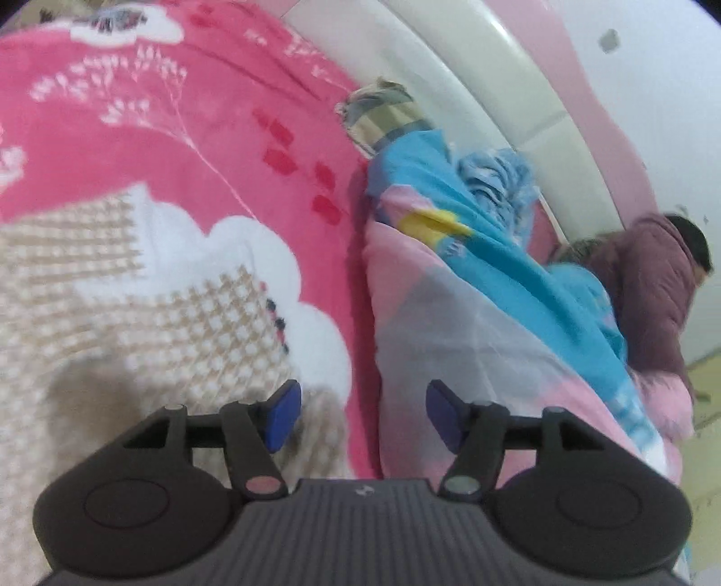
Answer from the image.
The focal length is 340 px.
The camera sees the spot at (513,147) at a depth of 72.6 centimeters.
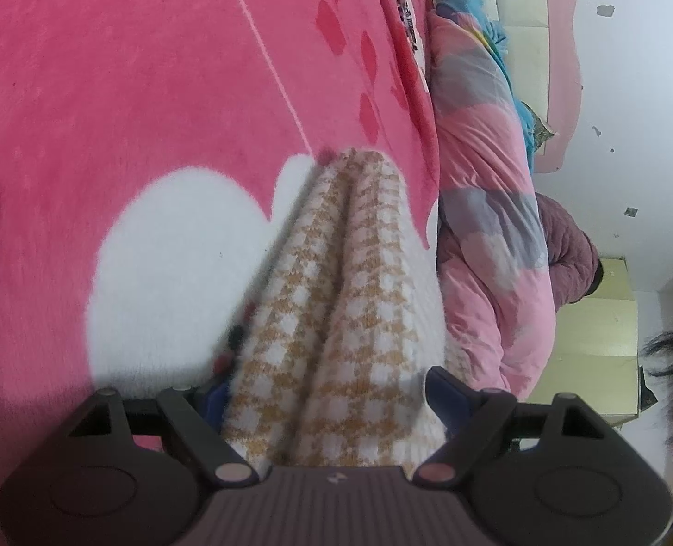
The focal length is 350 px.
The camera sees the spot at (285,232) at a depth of 15.1 centimeters.
